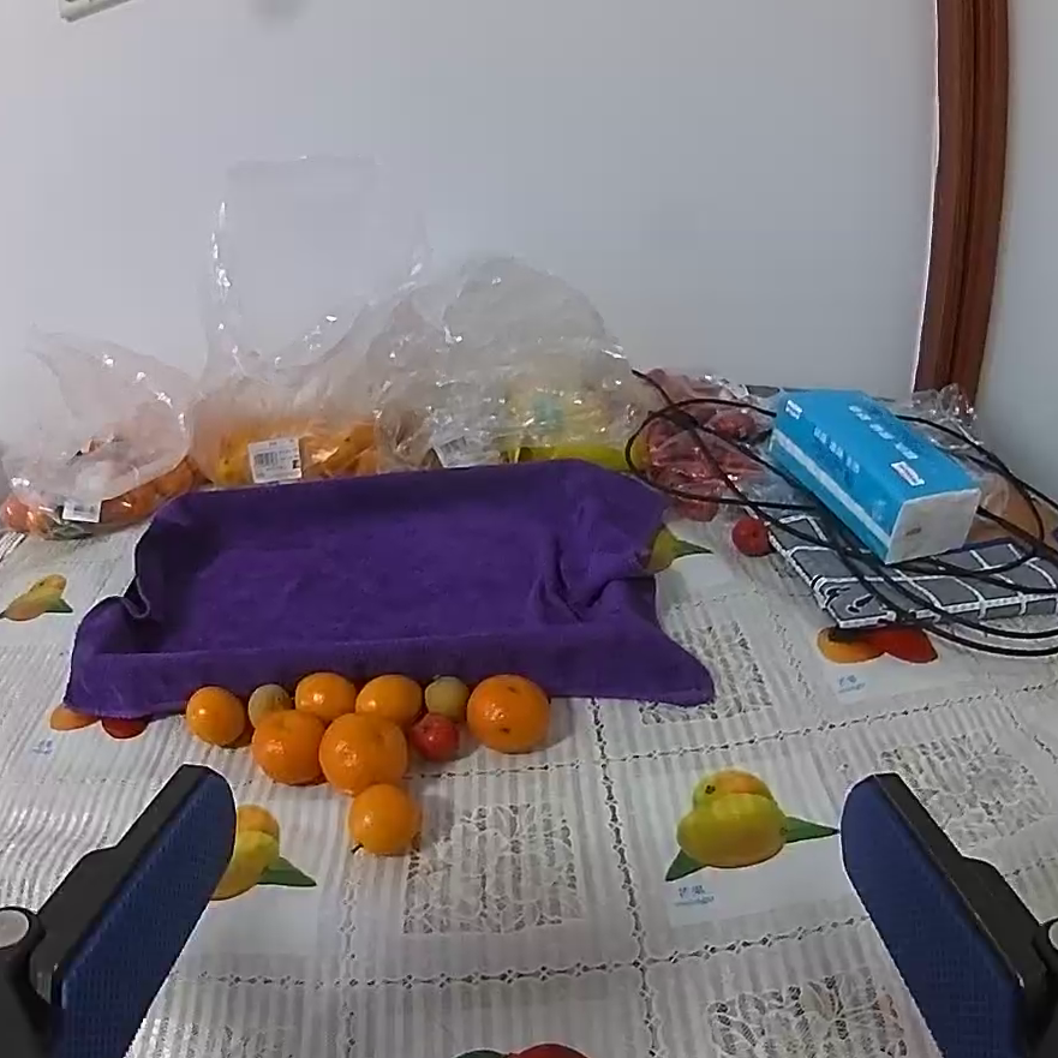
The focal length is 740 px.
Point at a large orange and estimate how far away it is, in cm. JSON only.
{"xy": [360, 749], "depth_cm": 33.7}
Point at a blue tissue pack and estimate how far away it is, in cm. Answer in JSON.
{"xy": [908, 501], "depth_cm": 43.8}
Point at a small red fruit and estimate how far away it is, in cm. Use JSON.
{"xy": [435, 734], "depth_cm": 36.6}
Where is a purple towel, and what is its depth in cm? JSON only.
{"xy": [480, 571], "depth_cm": 50.6}
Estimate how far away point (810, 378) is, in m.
0.720
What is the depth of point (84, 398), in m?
0.509
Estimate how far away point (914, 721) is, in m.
0.368
